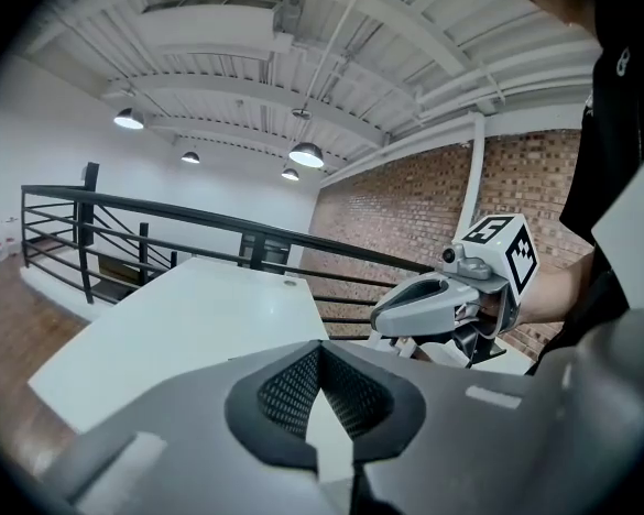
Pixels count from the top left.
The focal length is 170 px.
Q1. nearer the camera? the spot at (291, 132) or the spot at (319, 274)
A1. spot at (319, 274)

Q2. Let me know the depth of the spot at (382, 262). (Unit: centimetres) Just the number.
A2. 119

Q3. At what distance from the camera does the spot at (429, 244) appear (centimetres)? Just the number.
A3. 156

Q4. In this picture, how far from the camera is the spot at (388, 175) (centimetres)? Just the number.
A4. 243

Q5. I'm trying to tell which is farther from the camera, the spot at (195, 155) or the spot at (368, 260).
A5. spot at (195, 155)

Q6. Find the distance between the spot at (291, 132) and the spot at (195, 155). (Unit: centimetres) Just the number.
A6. 260

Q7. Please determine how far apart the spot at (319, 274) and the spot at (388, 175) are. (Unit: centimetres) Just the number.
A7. 224

